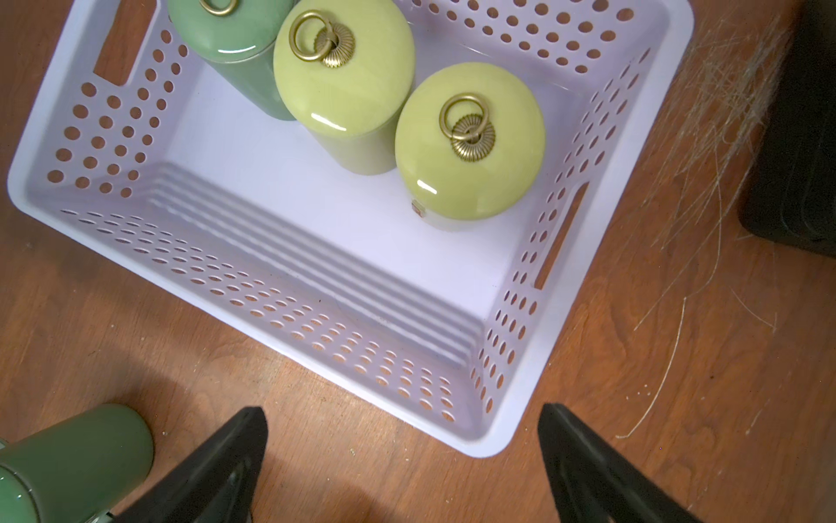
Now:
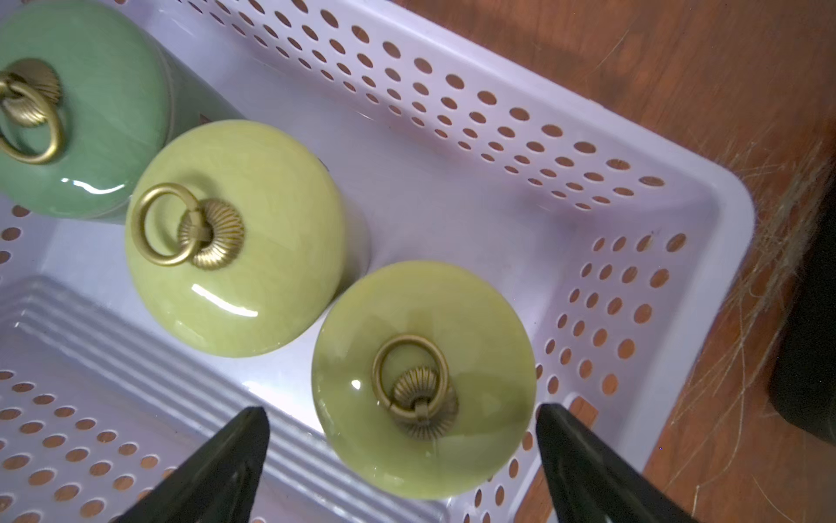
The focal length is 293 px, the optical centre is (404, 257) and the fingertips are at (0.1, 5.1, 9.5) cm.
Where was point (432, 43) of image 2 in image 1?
out of view
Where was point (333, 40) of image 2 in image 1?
out of view
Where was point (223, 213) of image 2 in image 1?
[344, 30]
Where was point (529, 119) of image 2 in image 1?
out of view
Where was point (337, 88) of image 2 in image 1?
out of view
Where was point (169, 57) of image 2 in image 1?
out of view
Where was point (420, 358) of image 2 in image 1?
[470, 108]
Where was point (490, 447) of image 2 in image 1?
[515, 174]
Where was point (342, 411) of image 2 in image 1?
[415, 153]
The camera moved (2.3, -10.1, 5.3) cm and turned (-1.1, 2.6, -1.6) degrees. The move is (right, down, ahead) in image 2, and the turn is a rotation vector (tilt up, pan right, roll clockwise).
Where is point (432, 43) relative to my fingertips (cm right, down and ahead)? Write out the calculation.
Match in image 1: out of view, so can't triangulate
Depth by eye ≈ 11.1 cm
Right of the camera ≈ 1.0 cm
Down from the camera ≈ -7.6 cm
Offset = (right, down, depth) − fingertips = (1.0, -7.6, 11.1) − (0.1, 5.1, 9.5) = (0.9, -12.7, 1.6) cm
Between the fingers? no
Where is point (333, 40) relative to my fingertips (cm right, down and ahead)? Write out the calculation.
Match in image 1: out of view, so can't triangulate
Depth by eye ≈ 13.7 cm
Right of the camera ≈ -3.3 cm
Down from the camera ≈ -9.4 cm
Offset = (right, down, depth) − fingertips = (-3.3, -9.4, 13.7) − (0.1, 5.1, 9.5) = (-3.4, -14.5, 4.2) cm
Between the fingers? no
